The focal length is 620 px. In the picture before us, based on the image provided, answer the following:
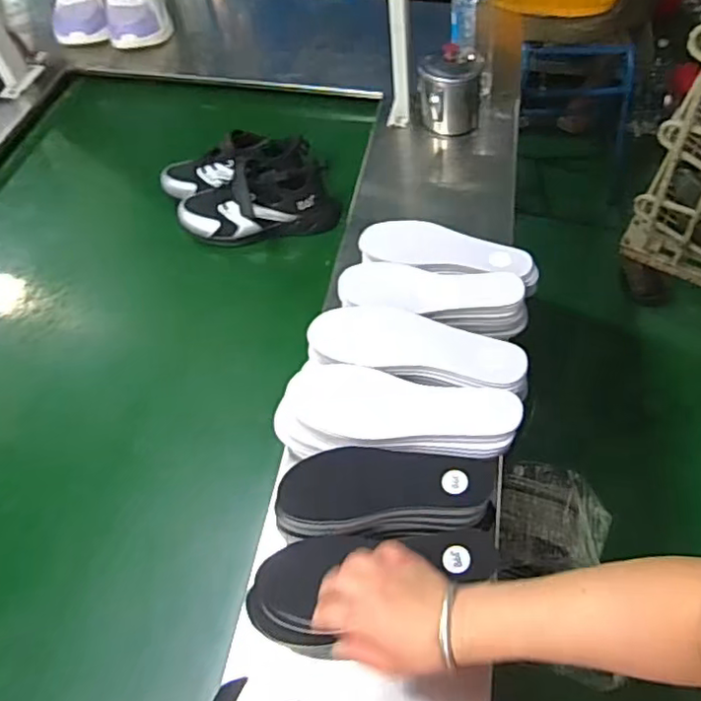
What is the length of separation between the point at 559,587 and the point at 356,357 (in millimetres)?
343

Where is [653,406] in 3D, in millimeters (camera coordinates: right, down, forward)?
(911, 167, 1696)

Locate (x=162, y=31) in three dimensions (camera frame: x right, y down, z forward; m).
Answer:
(-0.322, -0.583, 1.210)

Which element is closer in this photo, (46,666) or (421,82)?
(46,666)

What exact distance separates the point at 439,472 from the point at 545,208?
5.371 feet

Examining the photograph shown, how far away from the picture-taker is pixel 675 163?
1318 millimetres

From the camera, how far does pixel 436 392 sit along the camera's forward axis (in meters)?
0.640

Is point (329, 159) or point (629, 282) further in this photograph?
point (629, 282)

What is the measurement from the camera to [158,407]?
2.720ft

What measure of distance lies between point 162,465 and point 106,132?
1.962 ft

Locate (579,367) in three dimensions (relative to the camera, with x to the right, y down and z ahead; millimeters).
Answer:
(799, 56, 2004)

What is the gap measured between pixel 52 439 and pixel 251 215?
359 mm

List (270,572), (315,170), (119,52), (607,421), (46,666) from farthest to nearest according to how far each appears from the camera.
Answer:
(607,421)
(119,52)
(315,170)
(46,666)
(270,572)

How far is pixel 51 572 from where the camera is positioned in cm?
69.9

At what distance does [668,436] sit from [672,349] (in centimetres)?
26.0

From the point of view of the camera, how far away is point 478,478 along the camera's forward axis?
572 millimetres

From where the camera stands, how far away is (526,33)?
152.8cm

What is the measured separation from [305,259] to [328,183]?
0.484 feet

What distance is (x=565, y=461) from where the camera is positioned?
78.98 inches

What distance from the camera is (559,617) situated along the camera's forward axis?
14.93 inches

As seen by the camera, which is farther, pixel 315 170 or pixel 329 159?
pixel 329 159

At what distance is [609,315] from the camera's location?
1929 mm

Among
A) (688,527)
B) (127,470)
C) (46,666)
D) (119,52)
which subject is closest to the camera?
(46,666)
